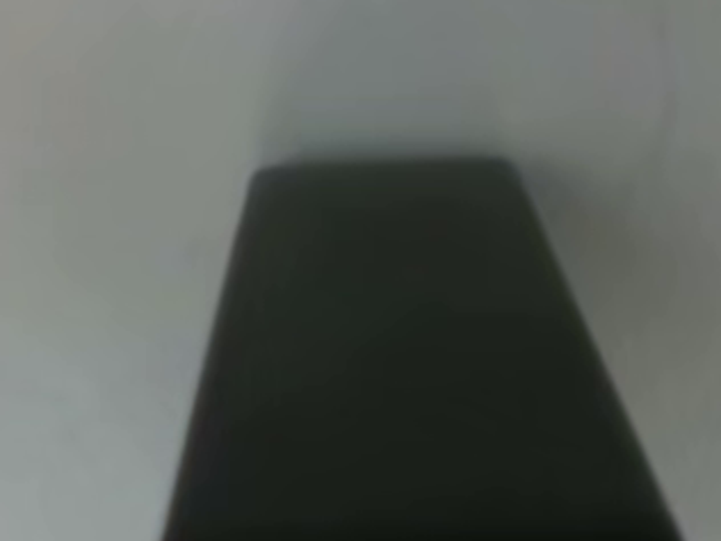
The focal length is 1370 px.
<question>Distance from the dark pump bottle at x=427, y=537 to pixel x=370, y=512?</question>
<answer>roughly 4 millimeters</answer>
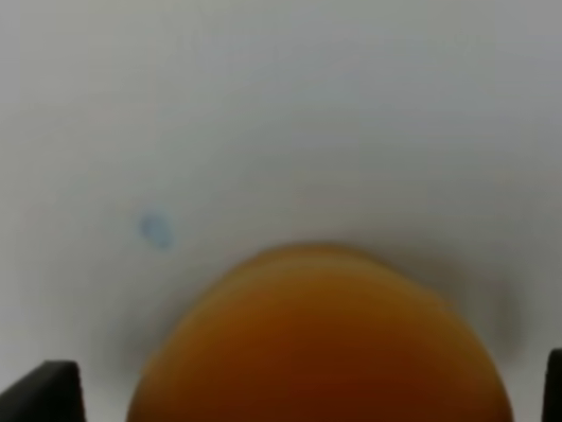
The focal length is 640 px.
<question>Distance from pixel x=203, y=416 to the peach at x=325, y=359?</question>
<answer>roughly 19 millimeters</answer>
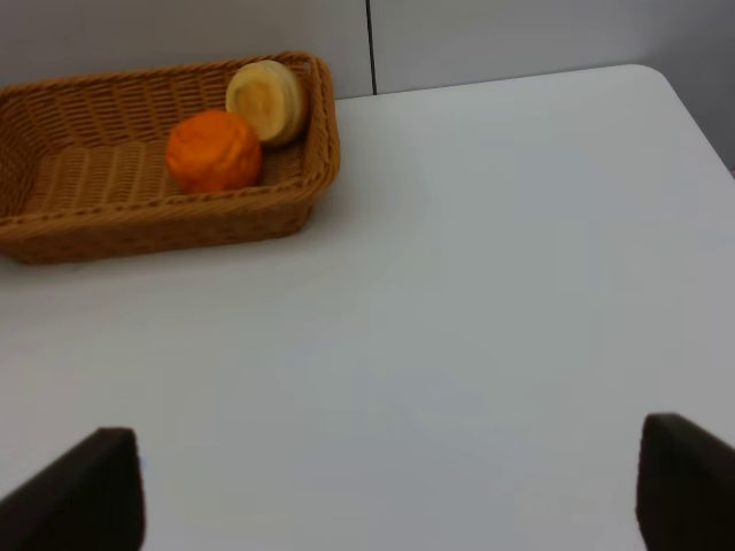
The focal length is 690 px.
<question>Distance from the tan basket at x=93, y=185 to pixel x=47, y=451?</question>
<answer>roughly 253 millimeters</answer>
